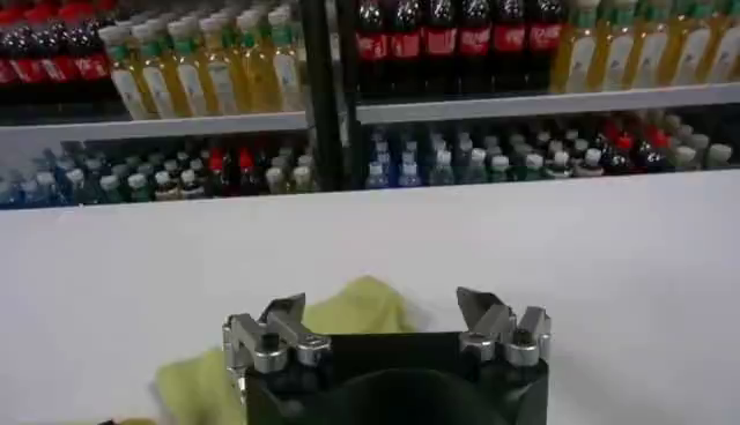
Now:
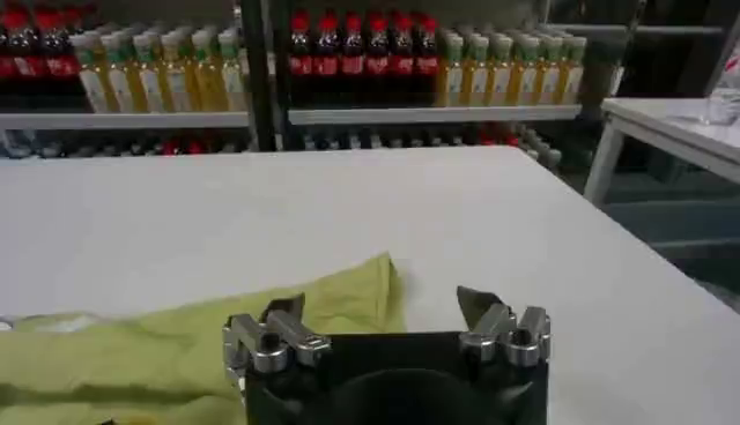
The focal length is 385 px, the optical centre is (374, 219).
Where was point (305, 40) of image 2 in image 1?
[379, 13]
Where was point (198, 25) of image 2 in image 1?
[244, 5]
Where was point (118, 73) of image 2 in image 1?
[154, 70]
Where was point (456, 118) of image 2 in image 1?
[579, 108]
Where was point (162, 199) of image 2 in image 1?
[161, 303]
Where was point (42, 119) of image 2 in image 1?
[76, 130]
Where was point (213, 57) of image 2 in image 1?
[263, 43]
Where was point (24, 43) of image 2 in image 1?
[51, 41]
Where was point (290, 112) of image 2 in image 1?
[359, 109]
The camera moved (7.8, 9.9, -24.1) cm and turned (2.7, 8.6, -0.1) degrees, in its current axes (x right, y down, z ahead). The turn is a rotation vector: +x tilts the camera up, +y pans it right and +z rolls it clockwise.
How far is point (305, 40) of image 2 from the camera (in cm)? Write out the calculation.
Same point in image 1: (379, 13)
Lens distortion: small
Corrected for the turn = (379, 13) rotated by (-2.7, -8.6, 0.1) degrees = (322, 34)
Parallax in x = 322 - 305 = 17 px
Pixels from centre = 322 - 374 = -52 px
Depth = (focal length × move right - pixels from centre × move ahead) / parallax = (385 × 7.8 - (-52) × (-24.1)) / 17 = (3003 - 1253.2) / 17 = 1749.8 / 17 = 102.9 cm
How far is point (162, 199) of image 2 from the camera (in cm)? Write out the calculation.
Same point in image 1: (161, 303)
Lens distortion: small
Corrected for the turn = (161, 303) rotated by (-2.7, -8.6, 0.1) degrees = (74, 332)
Parallax in y = 332 - 199 = 133 px
Pixels from centre = 332 - 219 = 113 px
Depth = (focal length × move down - pixels from centre × move ahead) / parallax = (385 × 9.9 - 113 × (-24.1)) / 133 = (3811.5 - (-2723.3)) / 133 = 6534.8 / 133 = 49.1 cm
